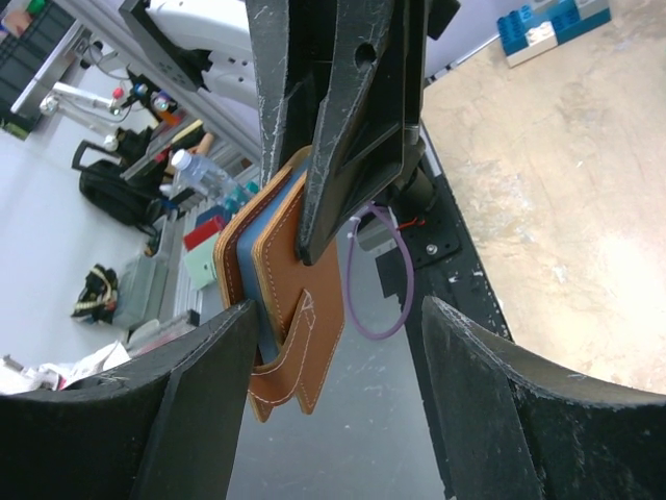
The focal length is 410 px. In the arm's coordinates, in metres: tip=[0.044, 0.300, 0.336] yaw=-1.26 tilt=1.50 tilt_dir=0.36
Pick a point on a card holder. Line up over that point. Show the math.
Card holder: at (299, 297)
Going straight down, the gripper lands at: (547, 442)
Offset right in the picture ≈ -0.017 m
Offset up in the picture ≈ 0.009 m
Picture right, in the arm's axes = (cos(yaw), sin(yaw)) = (cos(-1.26), sin(-1.26)) = (0.306, -0.952)
Picture up, in the arm's axes = (-sin(yaw), cos(yaw)) = (0.952, 0.306)
Move = offset right × picture right + offset up × picture up = -0.017 × (0.306, -0.952) + 0.009 × (0.952, 0.306) = (0.003, 0.019) m
Goal = tip + move = (0.044, 0.300) + (0.003, 0.019) = (0.047, 0.319) m
Distance to move = √(0.003² + 0.019²) = 0.019 m
Lined up before moving (within 0.02 m)? 0.019 < 0.02, so yes
